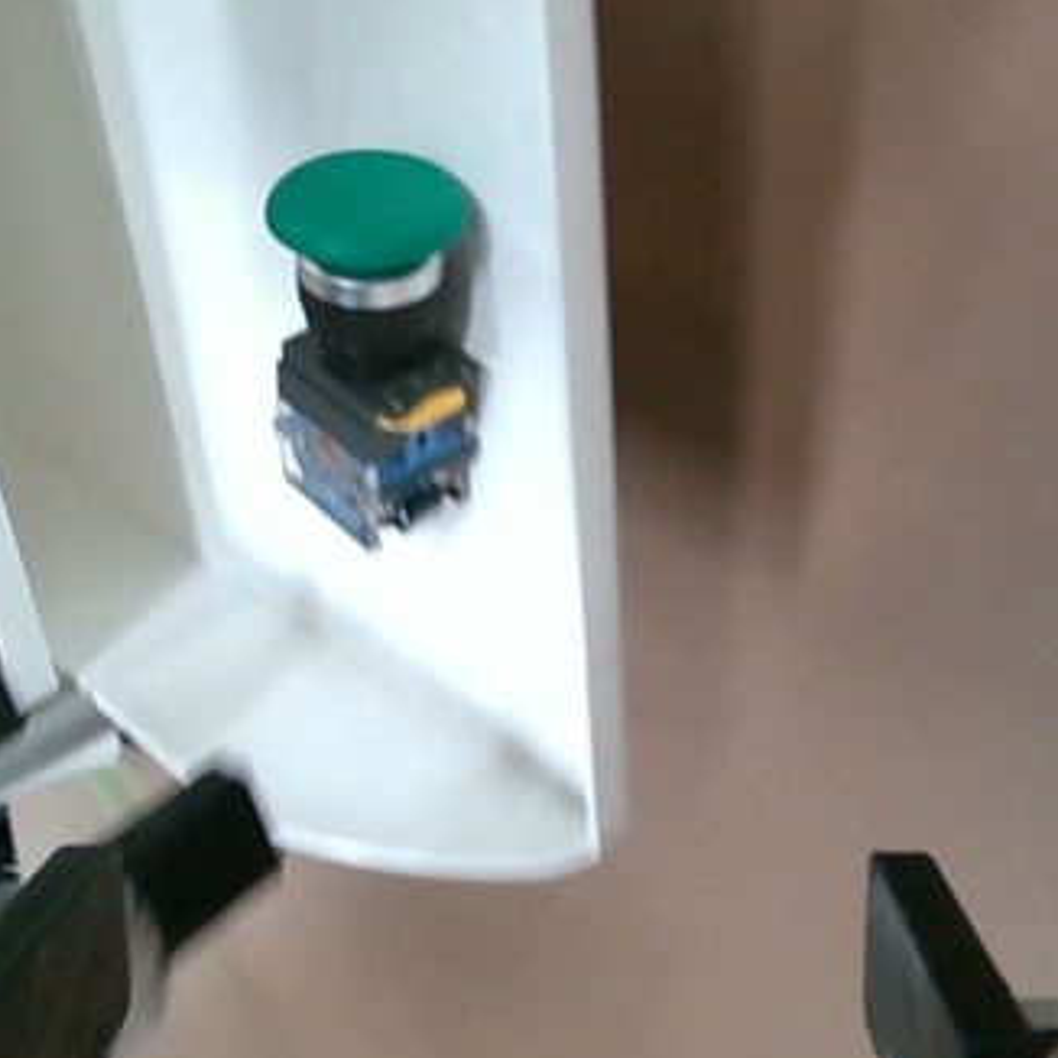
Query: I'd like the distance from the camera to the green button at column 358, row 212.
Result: 0.237 meters
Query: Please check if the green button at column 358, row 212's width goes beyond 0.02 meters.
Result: yes
